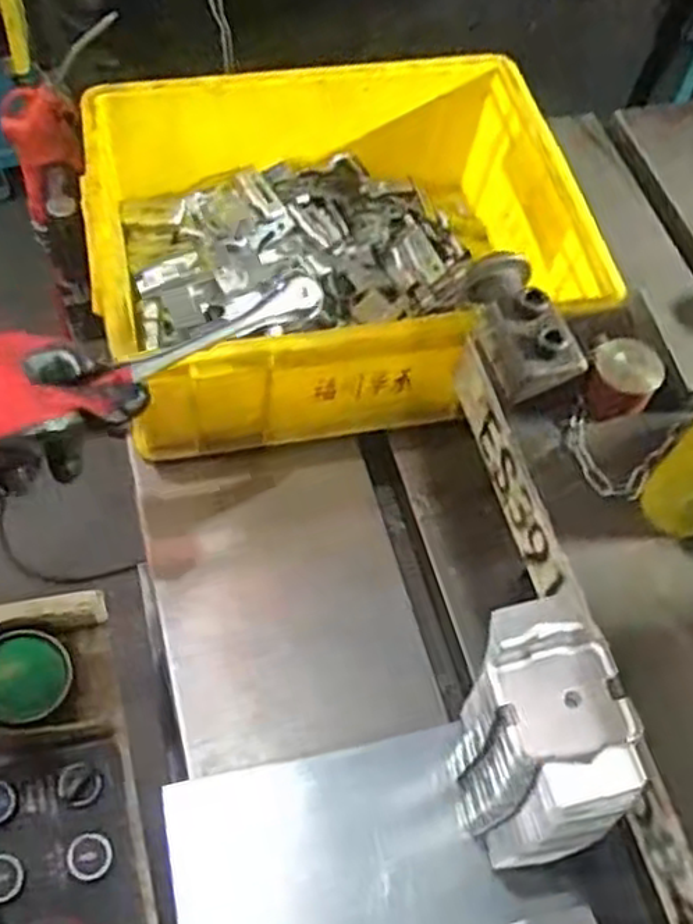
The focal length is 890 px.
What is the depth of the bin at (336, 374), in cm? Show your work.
Edges: (88, 268), (618, 268)
Actual span ≈ 39.9 cm
Span in the image = 618 − 88 = 530 px
Depth = focal length × actual span ÷ span in the image = 890 × 39.9 ÷ 530 = 67.0 cm
